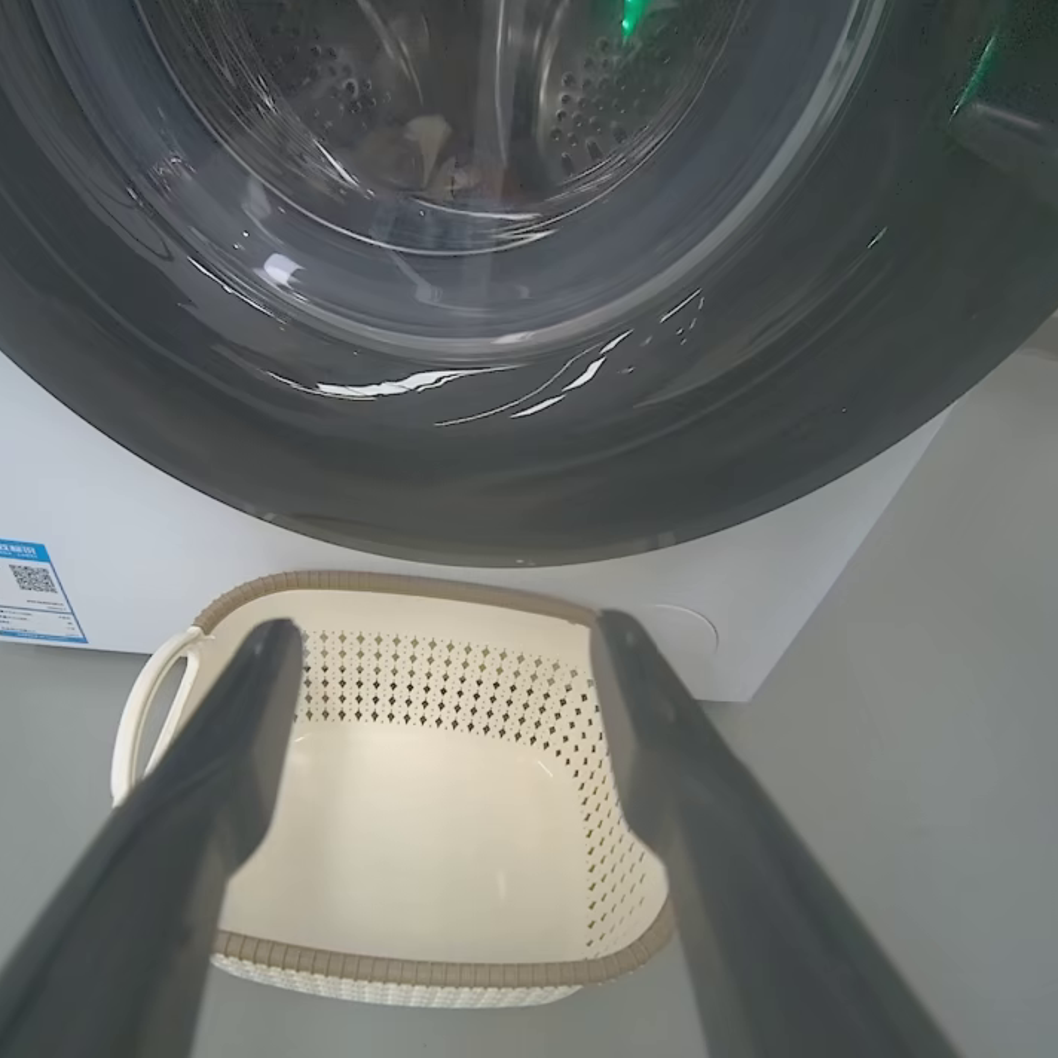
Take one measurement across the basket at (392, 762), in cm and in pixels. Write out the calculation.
True span ~ 22.3 cm
Opposite edges: (392, 577), (392, 1003)
Apparent span = 1003 - 577 = 426 px
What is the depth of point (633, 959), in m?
0.320
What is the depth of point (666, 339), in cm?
31.2
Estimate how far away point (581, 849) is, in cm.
48.0
